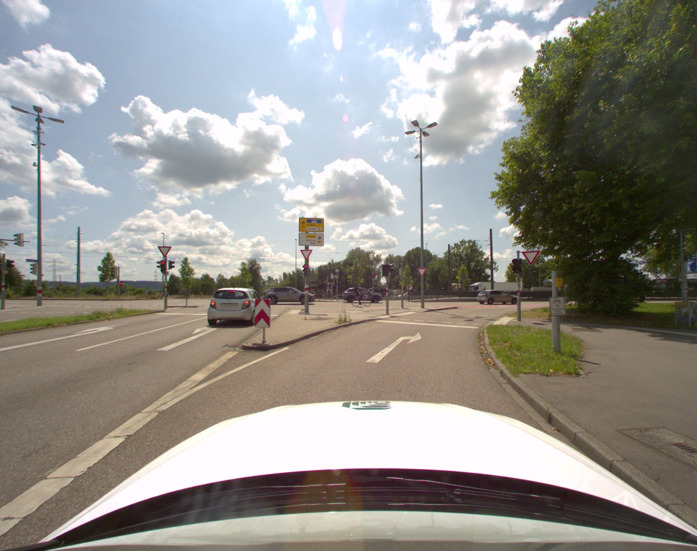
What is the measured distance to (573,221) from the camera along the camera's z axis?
600 inches

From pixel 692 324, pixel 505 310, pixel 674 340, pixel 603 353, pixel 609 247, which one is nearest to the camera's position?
pixel 603 353

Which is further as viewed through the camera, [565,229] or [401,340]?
[565,229]

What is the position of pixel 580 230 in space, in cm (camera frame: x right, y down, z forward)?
(1288, -243, 1591)

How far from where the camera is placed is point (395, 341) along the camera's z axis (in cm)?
882

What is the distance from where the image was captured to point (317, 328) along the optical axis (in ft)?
36.1

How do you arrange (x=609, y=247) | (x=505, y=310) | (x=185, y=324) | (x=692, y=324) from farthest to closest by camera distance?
(x=505, y=310) → (x=609, y=247) → (x=692, y=324) → (x=185, y=324)

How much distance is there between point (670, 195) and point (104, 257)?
72.7m

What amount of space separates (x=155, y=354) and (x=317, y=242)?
549 inches

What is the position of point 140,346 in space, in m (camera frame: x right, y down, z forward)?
(-5.27, 1.80, 7.74)

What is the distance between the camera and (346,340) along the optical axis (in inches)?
353

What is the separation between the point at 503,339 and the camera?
8165mm

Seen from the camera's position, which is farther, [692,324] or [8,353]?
[692,324]

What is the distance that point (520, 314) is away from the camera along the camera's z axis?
17.4m

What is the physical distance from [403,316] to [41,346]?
14601 millimetres

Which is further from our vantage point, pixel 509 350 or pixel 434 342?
pixel 434 342

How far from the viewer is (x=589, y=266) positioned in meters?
16.0

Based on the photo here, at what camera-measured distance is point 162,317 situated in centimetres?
1519

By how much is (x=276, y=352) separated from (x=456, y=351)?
4525 mm

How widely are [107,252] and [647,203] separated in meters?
71.9

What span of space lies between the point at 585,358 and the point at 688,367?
163 cm

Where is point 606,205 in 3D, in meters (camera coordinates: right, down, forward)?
(11.34, -3.02, 12.59)

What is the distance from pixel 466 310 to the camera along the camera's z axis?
71.4ft
